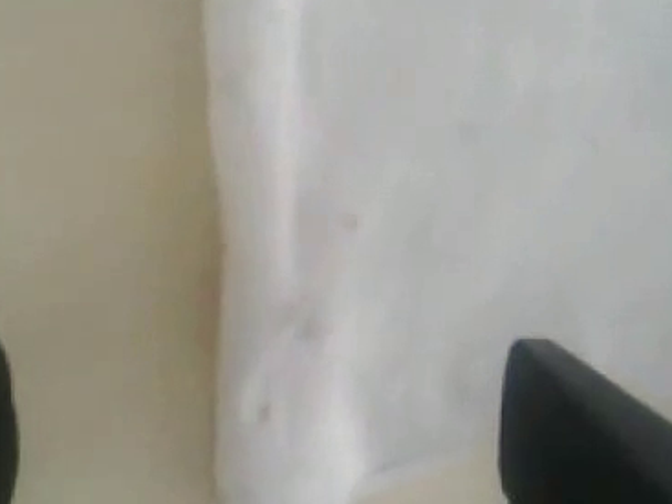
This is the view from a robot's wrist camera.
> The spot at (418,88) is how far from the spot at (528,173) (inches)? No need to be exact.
It comes to 1 in.
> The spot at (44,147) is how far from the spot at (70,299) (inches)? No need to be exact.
It comes to 1 in.
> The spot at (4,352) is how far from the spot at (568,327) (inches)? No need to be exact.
It comes to 4 in.
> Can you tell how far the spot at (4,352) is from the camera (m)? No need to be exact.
Approximately 0.12 m.
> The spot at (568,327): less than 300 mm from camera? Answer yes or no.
Yes
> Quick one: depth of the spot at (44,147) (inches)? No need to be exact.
I'd say 5 in.
